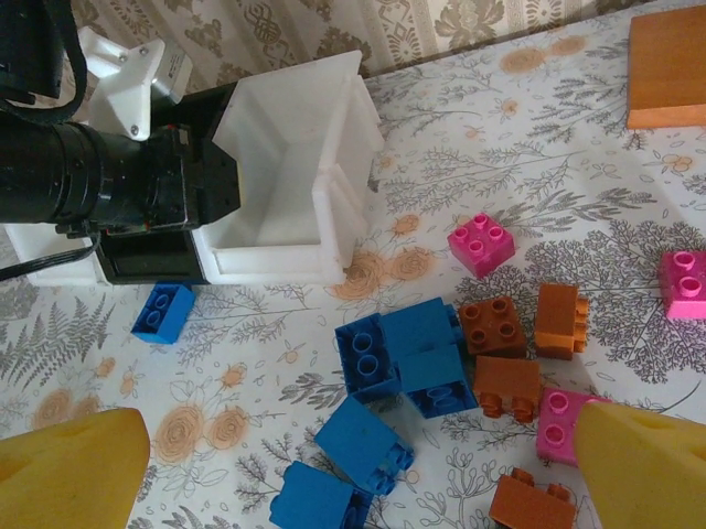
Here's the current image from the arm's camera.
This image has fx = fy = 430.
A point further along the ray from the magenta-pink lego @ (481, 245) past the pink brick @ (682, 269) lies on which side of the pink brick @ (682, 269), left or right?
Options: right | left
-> right
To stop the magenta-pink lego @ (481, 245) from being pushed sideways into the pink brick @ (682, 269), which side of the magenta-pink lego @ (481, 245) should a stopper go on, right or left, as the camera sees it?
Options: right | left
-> right
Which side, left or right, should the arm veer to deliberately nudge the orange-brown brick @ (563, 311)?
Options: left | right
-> right
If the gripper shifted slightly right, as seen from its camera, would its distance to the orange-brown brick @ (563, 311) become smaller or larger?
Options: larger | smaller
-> smaller
